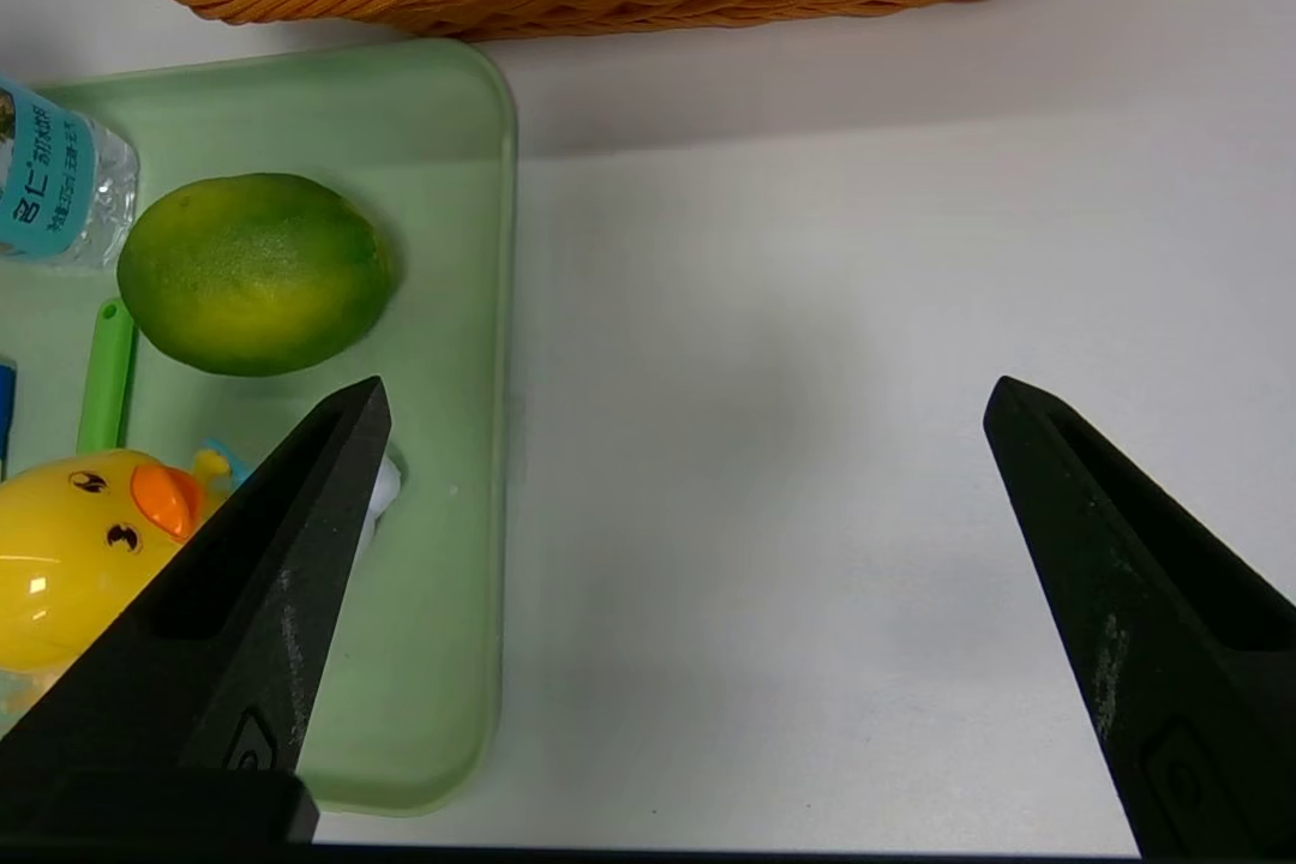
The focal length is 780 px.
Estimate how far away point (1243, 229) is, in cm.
24.0
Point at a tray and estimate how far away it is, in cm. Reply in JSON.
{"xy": [384, 121], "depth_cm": 30.1}
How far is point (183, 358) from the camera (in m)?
0.250
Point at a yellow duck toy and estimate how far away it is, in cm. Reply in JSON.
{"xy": [53, 550], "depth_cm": 17.4}
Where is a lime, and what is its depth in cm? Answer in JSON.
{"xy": [256, 262], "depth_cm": 23.6}
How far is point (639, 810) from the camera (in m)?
0.251
